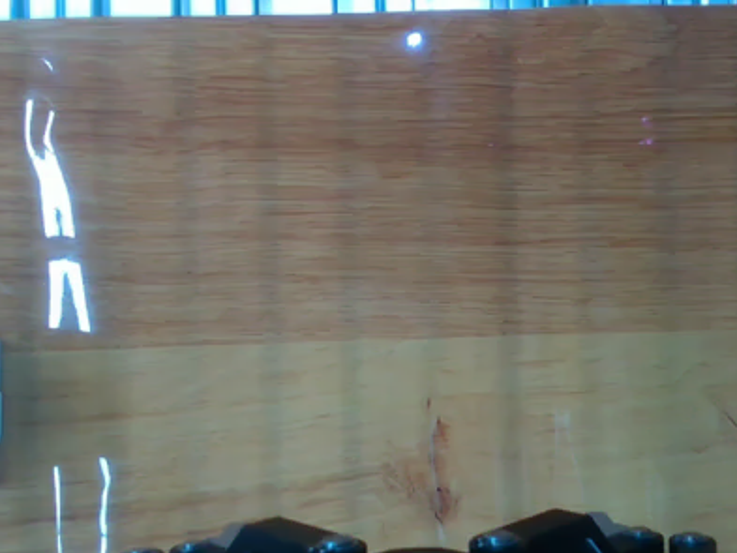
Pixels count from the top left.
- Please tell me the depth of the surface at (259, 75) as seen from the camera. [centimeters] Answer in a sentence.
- Along the camera's viewing axis, the surface at (259, 75) is 42.5 centimeters out.
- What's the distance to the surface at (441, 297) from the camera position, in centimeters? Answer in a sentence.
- The distance between the lens and the surface at (441, 297) is 41.8 centimeters.
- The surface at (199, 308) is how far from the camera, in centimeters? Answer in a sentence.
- The estimated depth of the surface at (199, 308) from the camera is 42.5 centimeters.
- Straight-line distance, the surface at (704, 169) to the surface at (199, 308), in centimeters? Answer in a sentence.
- Measured in 3D, the distance from the surface at (704, 169) to the surface at (199, 308) is 25.9 centimeters.
